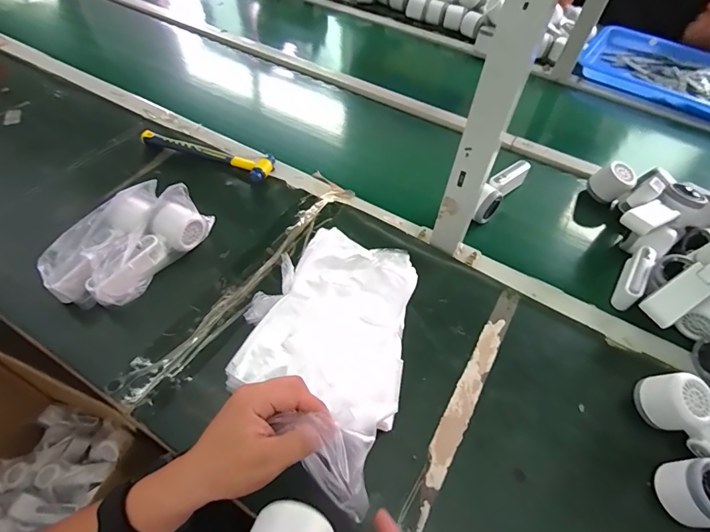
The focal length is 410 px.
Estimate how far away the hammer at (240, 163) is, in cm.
70.7
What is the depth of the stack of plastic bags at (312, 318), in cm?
49.2
